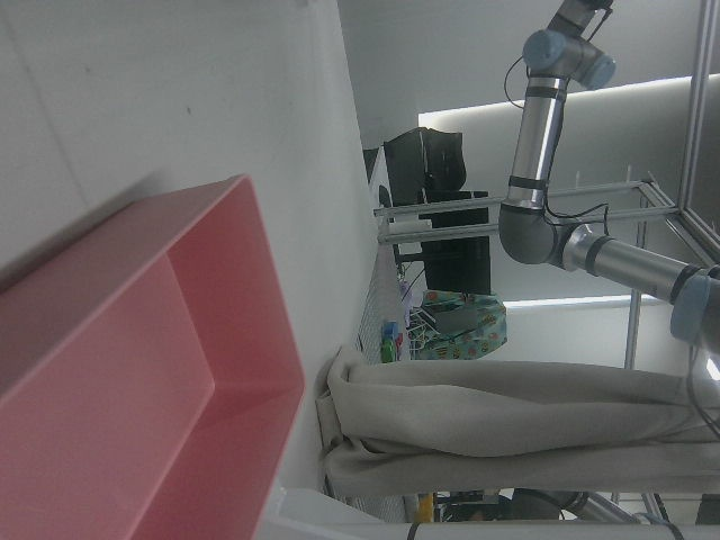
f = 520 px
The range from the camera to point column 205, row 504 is 401mm.
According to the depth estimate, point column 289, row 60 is 837mm from the camera.
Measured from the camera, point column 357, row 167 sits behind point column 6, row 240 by 1020mm.
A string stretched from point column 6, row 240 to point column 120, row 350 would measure 129mm.
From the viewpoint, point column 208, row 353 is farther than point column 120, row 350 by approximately 113mm.
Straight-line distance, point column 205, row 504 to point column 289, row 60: 679mm.
